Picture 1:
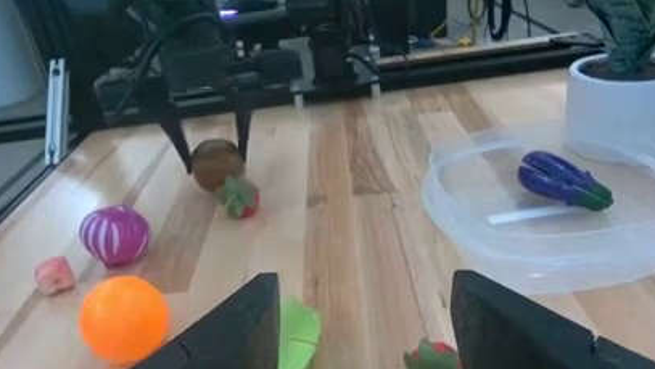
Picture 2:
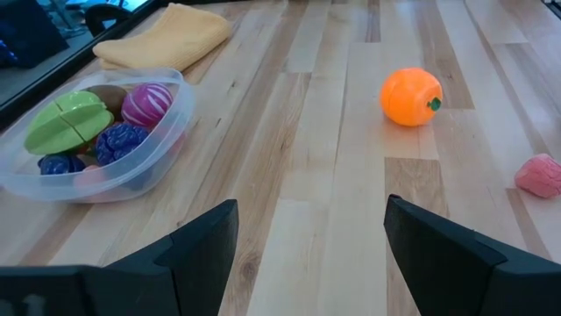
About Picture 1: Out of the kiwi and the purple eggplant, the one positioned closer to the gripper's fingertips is the purple eggplant.
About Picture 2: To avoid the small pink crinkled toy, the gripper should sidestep left.
